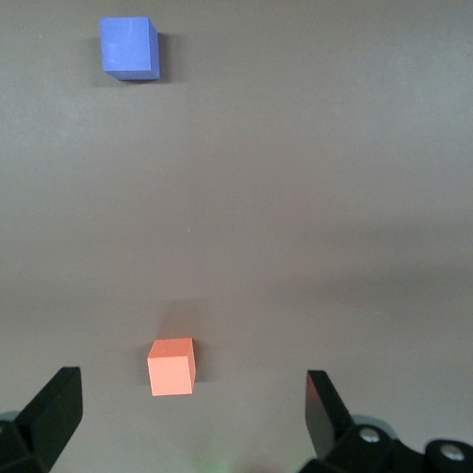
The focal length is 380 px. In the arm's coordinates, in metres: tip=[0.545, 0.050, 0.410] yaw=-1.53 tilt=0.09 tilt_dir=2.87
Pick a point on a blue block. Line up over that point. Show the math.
Blue block: pixel (128, 38)
Going straight down, the gripper lands at: (219, 222)
Offset right in the picture ≈ -0.105 m
Offset up in the picture ≈ 0.238 m
Picture right, in the arm's axes = (cos(yaw), sin(yaw)) = (cos(-1.53), sin(-1.53)) = (0.041, -0.999)
Picture up, in the arm's axes = (-sin(yaw), cos(yaw)) = (0.999, 0.041)
Move = offset right * picture right + offset up * picture up = -0.105 * (0.041, -0.999) + 0.238 * (0.999, 0.041) = (0.233, 0.115) m
New position = tip + move = (0.545, 0.050) + (0.233, 0.115) = (0.778, 0.165) m
Length of the move = sqrt(0.233^2 + 0.115^2) = 0.260 m
Lined up before moving (within 0.02 m)? 0.260 >= 0.02, so no
